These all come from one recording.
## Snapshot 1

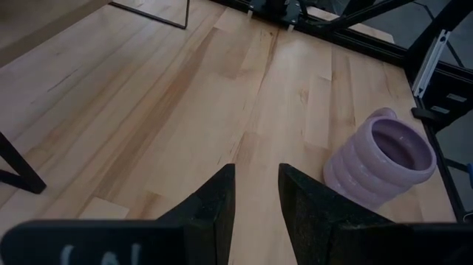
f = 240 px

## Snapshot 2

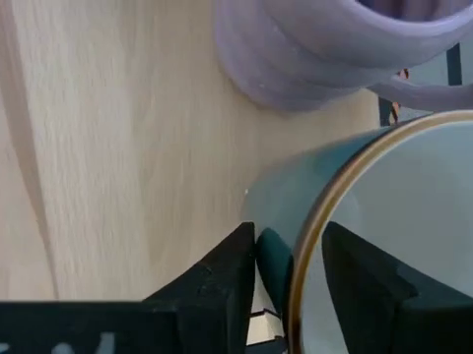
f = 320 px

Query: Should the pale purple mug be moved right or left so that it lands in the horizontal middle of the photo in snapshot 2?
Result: left
